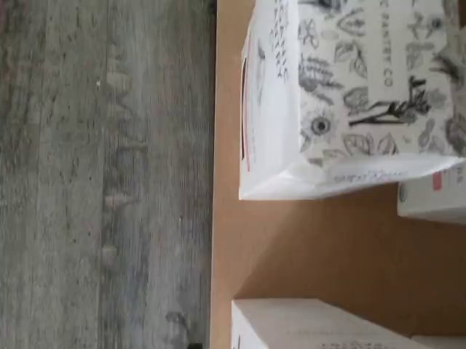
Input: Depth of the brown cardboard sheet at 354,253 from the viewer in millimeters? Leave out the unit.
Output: 338
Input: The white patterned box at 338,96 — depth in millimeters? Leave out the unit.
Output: 158
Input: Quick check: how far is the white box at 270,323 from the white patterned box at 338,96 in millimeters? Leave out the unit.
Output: 123
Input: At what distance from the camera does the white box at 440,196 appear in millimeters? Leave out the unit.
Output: 285
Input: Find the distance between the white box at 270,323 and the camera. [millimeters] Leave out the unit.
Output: 222
